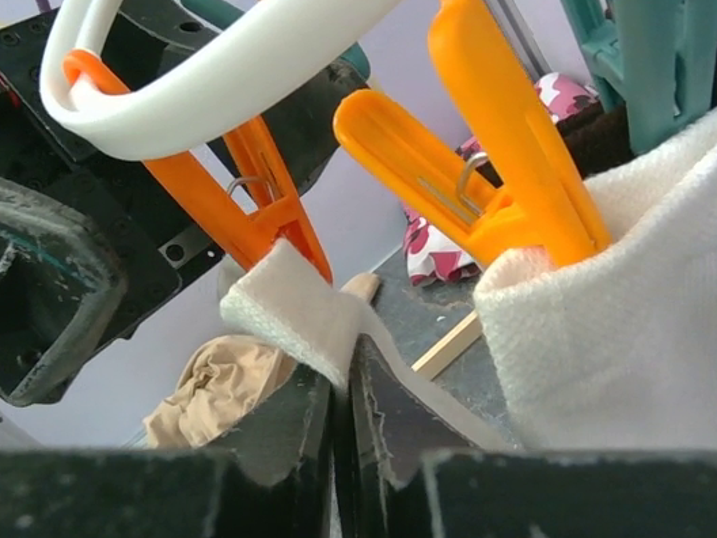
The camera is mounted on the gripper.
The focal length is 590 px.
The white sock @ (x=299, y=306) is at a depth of 11.9 cm.
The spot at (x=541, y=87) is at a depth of 81.2 cm.
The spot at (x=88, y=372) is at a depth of 90.1 cm.
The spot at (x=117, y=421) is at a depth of 95.2 cm.
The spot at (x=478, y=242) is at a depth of 12.0 cm.
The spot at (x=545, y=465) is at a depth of 3.4 cm.
